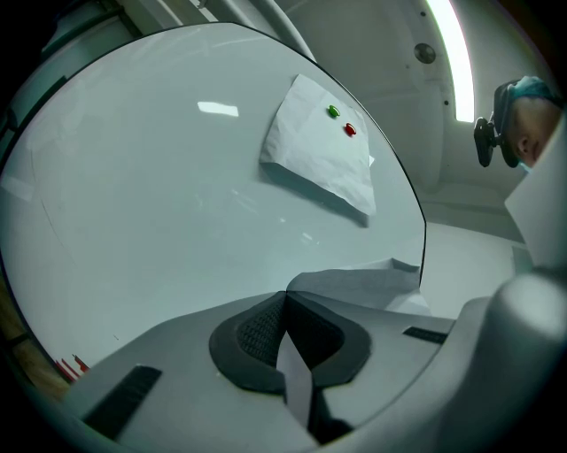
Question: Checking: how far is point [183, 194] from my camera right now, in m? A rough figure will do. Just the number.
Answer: 0.10

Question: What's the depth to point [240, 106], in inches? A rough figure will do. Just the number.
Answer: 5

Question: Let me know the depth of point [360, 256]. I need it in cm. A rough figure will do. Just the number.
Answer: 19

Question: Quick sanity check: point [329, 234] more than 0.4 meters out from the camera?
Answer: Nope.

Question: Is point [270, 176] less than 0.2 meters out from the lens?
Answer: Yep.

